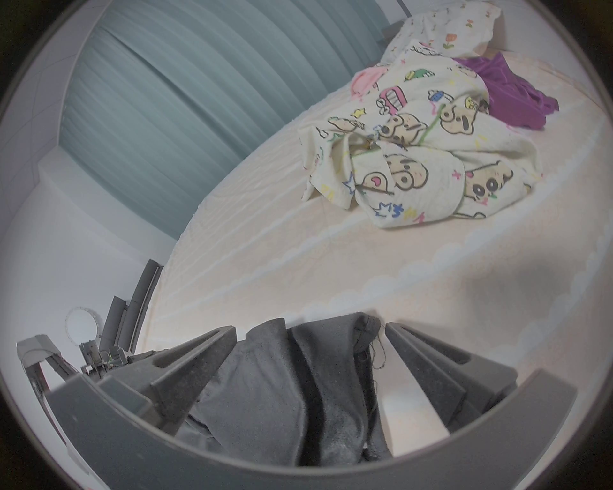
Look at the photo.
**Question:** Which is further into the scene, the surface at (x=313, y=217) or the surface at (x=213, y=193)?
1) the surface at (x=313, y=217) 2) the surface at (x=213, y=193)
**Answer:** 2

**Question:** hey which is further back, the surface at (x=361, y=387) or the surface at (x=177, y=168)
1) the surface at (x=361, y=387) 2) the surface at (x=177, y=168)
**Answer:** 2

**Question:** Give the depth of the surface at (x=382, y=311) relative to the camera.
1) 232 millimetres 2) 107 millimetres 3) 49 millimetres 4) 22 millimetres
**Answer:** 2

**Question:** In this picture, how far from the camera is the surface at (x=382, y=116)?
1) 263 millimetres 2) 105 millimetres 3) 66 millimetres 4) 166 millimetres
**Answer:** 4

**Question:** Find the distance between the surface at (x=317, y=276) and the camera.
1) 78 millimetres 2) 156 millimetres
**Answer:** 2

